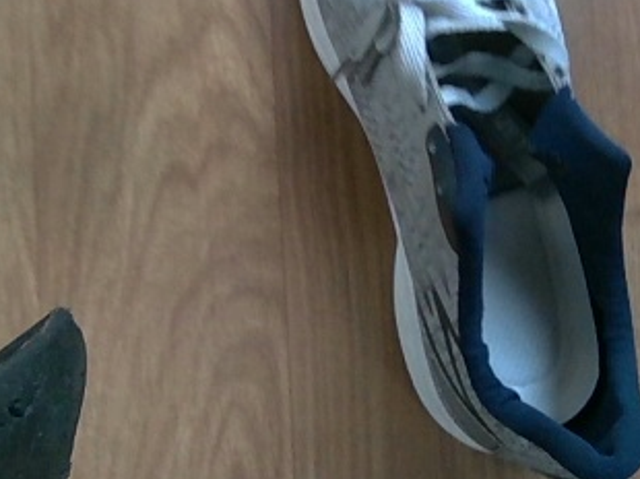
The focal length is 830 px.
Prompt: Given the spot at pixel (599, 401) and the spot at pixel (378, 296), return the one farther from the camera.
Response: spot at pixel (378, 296)

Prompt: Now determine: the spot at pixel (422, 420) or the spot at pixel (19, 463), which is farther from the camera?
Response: spot at pixel (422, 420)

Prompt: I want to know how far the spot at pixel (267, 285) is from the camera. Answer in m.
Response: 0.359

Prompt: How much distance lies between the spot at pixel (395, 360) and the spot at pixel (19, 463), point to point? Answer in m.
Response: 0.282

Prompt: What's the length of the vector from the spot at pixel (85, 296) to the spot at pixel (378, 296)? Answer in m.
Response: 0.126

